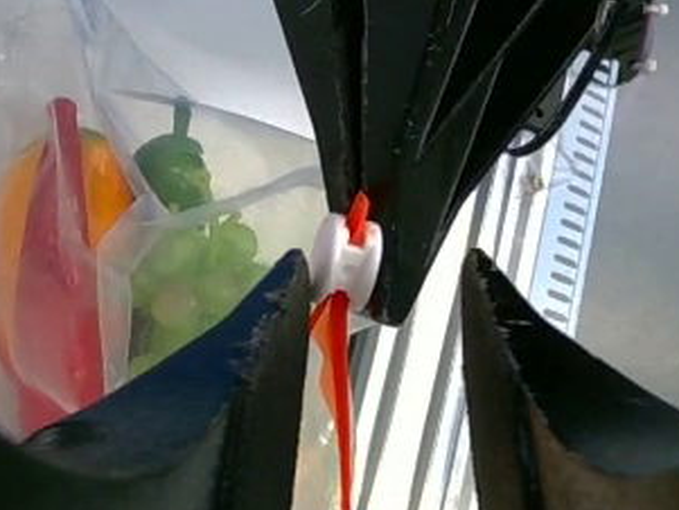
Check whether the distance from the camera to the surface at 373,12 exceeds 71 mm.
yes
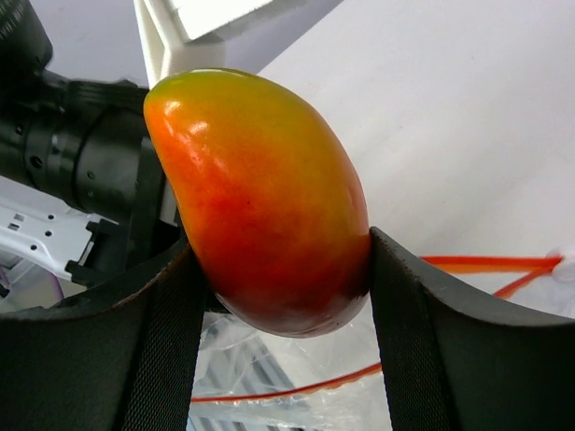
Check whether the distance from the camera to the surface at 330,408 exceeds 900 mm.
no
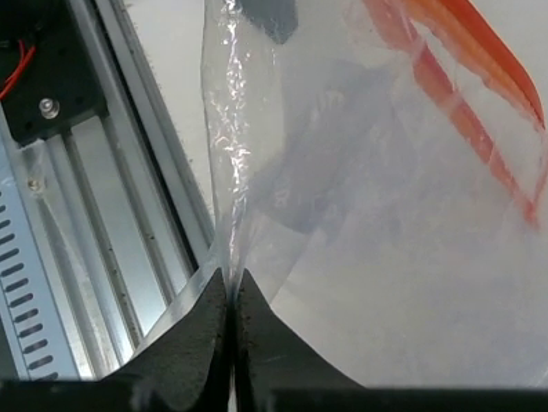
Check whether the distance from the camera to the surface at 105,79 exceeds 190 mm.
yes
